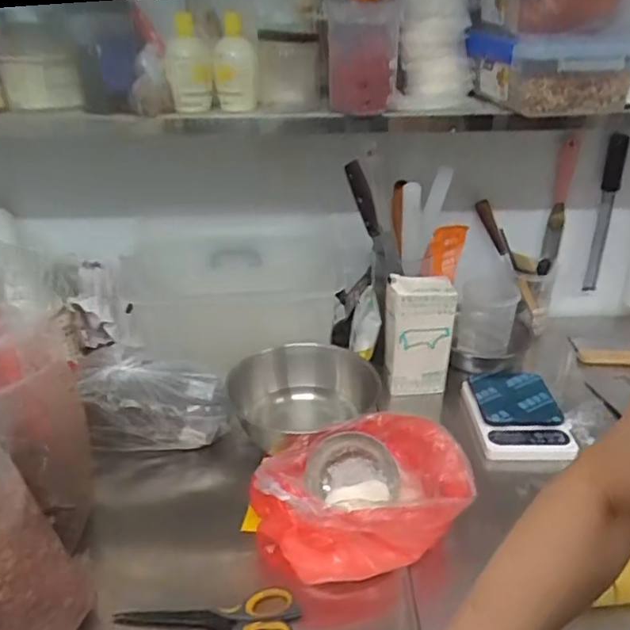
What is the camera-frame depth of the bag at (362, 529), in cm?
74.2
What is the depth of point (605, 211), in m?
1.13
